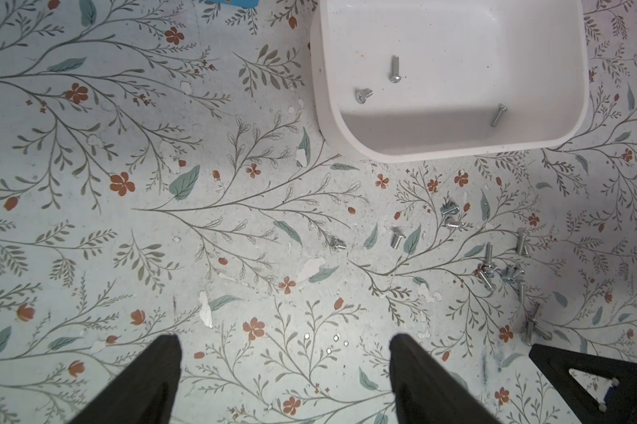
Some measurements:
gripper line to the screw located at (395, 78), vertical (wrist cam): up: 6.2 centimeters
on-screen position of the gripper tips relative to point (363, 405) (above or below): above
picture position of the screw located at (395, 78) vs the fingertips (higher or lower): higher
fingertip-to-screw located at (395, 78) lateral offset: right: 10.2 centimeters
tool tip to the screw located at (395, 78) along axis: 22.3 centimeters
